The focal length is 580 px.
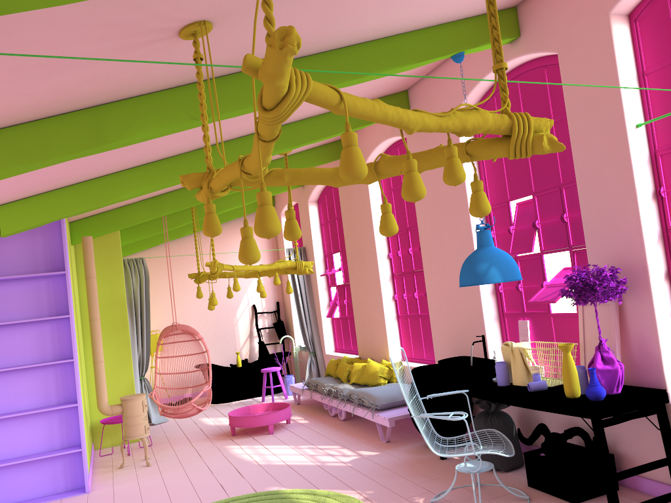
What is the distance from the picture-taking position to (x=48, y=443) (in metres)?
6.20

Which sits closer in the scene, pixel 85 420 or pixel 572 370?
pixel 572 370

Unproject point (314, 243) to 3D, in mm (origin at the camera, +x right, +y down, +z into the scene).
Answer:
(-393, -275, 10716)

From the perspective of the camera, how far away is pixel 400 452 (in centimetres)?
619

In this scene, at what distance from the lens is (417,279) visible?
25.3 feet

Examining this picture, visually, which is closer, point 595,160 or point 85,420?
point 595,160

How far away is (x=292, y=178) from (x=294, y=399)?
7327 millimetres

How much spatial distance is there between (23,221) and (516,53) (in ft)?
15.7

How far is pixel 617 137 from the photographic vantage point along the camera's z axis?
4338mm

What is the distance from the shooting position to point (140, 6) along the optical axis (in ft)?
9.08

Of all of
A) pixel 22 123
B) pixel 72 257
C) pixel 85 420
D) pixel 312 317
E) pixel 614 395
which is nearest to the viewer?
pixel 22 123

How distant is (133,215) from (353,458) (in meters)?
4.22

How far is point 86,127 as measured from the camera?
3.77 m

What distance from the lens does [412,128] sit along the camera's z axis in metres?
2.34

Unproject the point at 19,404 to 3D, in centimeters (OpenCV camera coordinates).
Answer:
(-334, 154, 613)

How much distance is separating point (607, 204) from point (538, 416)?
2124 millimetres

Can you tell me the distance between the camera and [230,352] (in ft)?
40.0

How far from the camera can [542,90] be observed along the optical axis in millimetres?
5312

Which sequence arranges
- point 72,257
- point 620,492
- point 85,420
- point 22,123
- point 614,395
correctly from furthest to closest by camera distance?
point 72,257 > point 85,420 > point 620,492 > point 614,395 > point 22,123

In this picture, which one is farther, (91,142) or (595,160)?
(595,160)

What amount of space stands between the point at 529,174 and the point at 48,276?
5.14 metres

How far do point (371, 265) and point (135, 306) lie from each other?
416 centimetres

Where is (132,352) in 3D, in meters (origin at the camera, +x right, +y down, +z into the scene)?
(-3.35, 1.56, 9.60)
